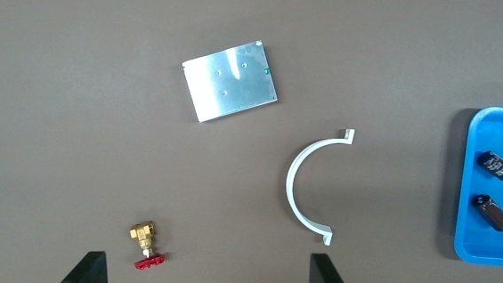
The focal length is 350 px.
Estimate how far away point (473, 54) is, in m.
0.57
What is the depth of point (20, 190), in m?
0.61
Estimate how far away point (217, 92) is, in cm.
54.9
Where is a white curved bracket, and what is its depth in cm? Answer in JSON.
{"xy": [320, 229], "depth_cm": 57.8}
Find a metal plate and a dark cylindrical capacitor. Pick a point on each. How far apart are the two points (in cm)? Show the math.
Metal plate: pixel (230, 80), depth: about 54.6 cm
Dark cylindrical capacitor: pixel (482, 202), depth: about 56.6 cm
Gap in the image plane: about 46.3 cm
Depth gap = 56.6 - 54.6 = 2.0 cm
Distance = sqrt(gap in the image plane^2 + depth gap^2) = sqrt(46.3^2 + 2.0^2) = 46.3 cm
